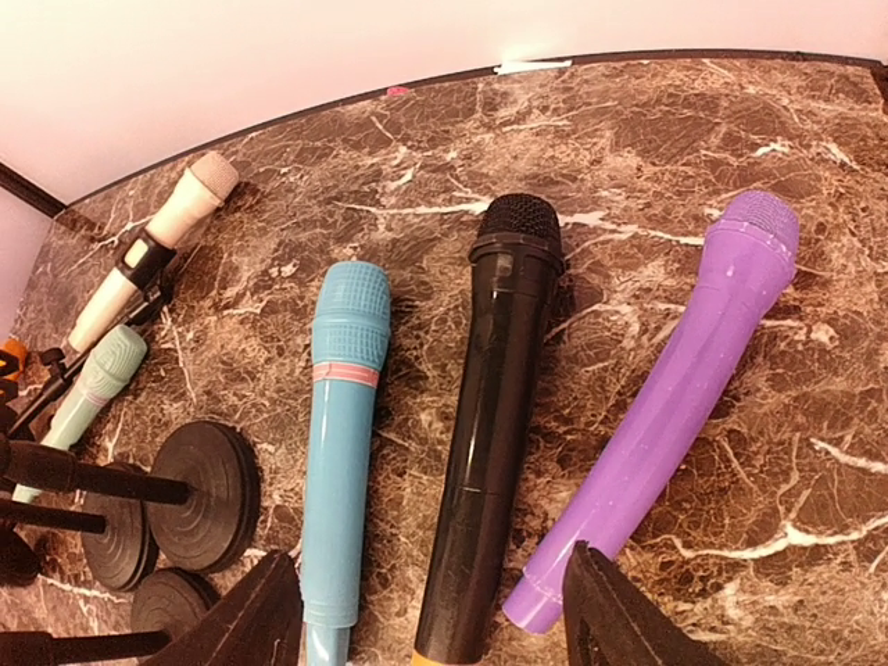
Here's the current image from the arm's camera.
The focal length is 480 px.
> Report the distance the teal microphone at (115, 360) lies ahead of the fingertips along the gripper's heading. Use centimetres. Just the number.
24.0
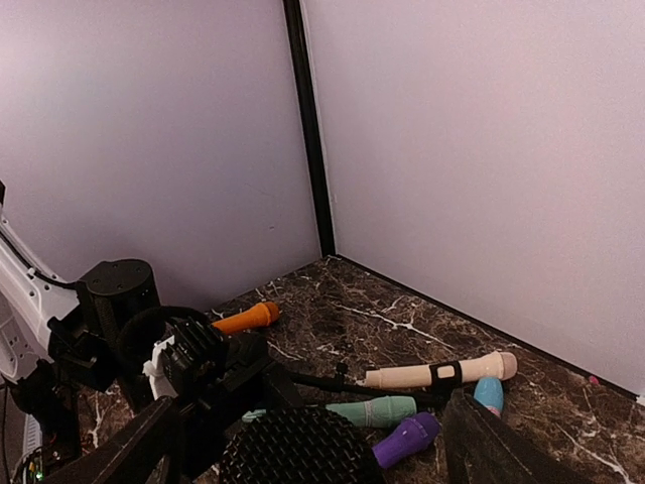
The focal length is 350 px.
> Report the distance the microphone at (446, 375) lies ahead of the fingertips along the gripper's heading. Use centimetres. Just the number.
25.8
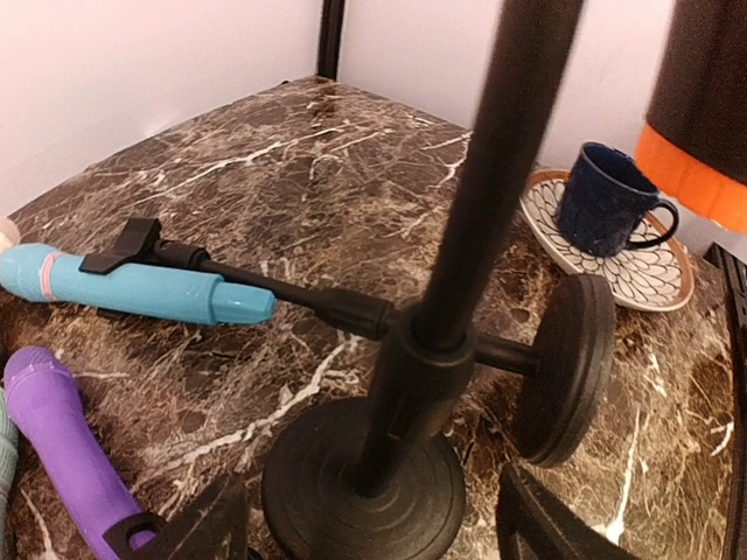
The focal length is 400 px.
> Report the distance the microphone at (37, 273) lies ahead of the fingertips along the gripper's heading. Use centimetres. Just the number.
14.0
